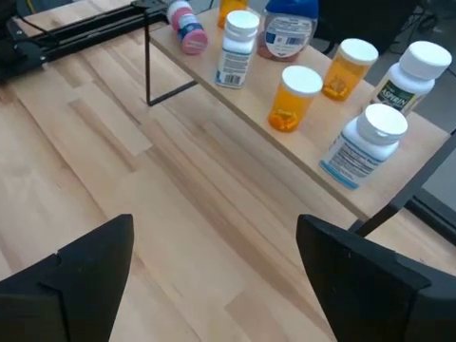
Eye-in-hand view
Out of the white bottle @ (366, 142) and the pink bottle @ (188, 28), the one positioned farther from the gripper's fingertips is the pink bottle.
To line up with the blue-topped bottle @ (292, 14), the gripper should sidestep right.
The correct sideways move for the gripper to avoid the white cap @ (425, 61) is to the left.
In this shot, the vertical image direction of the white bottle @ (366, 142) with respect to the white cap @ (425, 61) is down.
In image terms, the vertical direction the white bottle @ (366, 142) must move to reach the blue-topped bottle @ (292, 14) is up.
